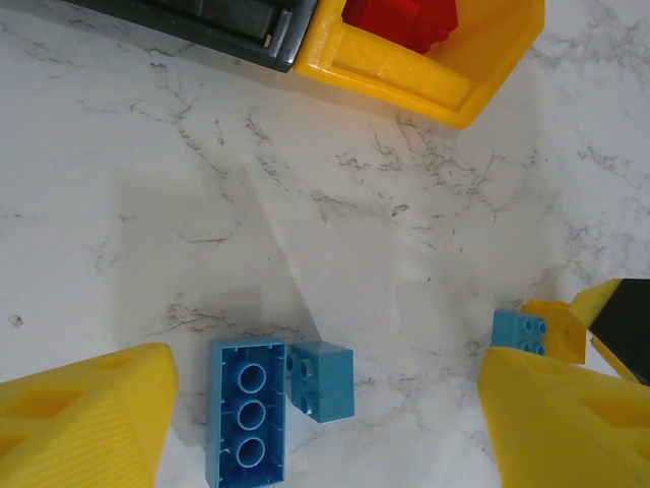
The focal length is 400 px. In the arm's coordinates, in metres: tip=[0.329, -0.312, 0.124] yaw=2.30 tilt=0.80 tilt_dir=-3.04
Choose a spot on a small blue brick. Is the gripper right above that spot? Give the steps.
Small blue brick: pixel (324, 382)
Going straight down, the gripper lands at: (208, 323)
Offset right in the picture ≈ 0.045 m
Offset up in the picture ≈ -0.026 m
Picture right, in the arm's axes = (cos(yaw), sin(yaw)) = (cos(2.30), sin(2.30)) = (-0.666, 0.746)
Picture up, in the arm's axes = (-sin(yaw), cos(yaw)) = (-0.746, -0.666)
Move = offset right * picture right + offset up * picture up = 0.045 * (-0.666, 0.746) + (-0.026) * (-0.746, -0.666) = (-0.011, 0.051) m
New position = tip + move = (0.329, -0.312) + (-0.011, 0.051) = (0.318, -0.261) m
Length of the move = sqrt((-0.011)^2 + 0.051^2) = 0.052 m
Lined up (within 0.02 m)? 0.052 >= 0.02, so no
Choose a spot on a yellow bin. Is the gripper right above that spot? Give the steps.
Yellow bin: pixel (406, 74)
Going straight down, the gripper lands at: (208, 323)
Offset right in the picture ≈ 0.088 m
Offset up in the picture ≈ 0.131 m
Picture right, in the arm's axes = (cos(yaw), sin(yaw)) = (cos(2.30), sin(2.30)) = (-0.666, 0.746)
Picture up, in the arm's axes = (-sin(yaw), cos(yaw)) = (-0.746, -0.666)
Move = offset right * picture right + offset up * picture up = 0.088 * (-0.666, 0.746) + 0.131 * (-0.746, -0.666) = (-0.156, -0.022) m
New position = tip + move = (0.329, -0.312) + (-0.156, -0.022) = (0.173, -0.334) m
Length of the move = sqrt((-0.156)^2 + (-0.022)^2) = 0.158 m
Lined up (within 0.02 m)? 0.158 >= 0.02, so no
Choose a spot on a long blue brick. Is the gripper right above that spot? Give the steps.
Long blue brick: pixel (247, 417)
Going straight down, the gripper lands at: (208, 323)
Offset right in the picture ≈ 0.014 m
Offset up in the picture ≈ -0.040 m
Picture right, in the arm's axes = (cos(yaw), sin(yaw)) = (cos(2.30), sin(2.30)) = (-0.666, 0.746)
Picture up, in the arm's axes = (-sin(yaw), cos(yaw)) = (-0.746, -0.666)
Move = offset right * picture right + offset up * picture up = 0.014 * (-0.666, 0.746) + (-0.040) * (-0.746, -0.666) = (0.021, 0.037) m
New position = tip + move = (0.329, -0.312) + (0.021, 0.037) = (0.350, -0.275) m
Length of the move = sqrt(0.021^2 + 0.037^2) = 0.043 m
Lined up (within 0.02 m)? 0.043 >= 0.02, so no
